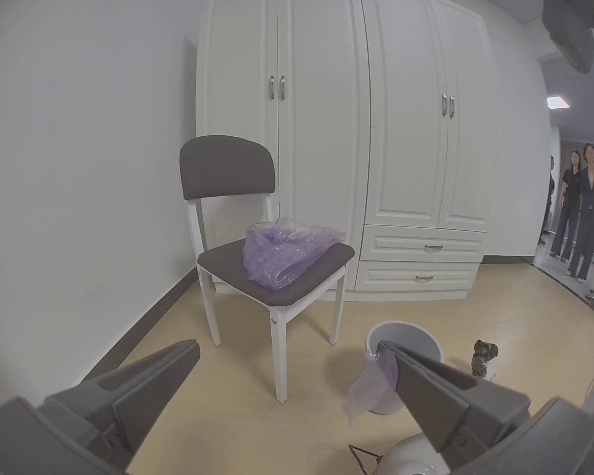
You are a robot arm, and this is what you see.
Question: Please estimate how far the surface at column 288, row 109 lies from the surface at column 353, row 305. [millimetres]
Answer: 1014 millimetres

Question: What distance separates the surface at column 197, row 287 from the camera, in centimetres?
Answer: 114.0 centimetres

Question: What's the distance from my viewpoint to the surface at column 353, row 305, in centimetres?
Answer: 101.8 centimetres

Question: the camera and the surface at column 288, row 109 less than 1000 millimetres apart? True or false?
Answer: True

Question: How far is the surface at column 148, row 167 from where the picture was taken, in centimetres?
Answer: 76.6 centimetres

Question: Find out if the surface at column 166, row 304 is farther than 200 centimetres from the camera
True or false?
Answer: False

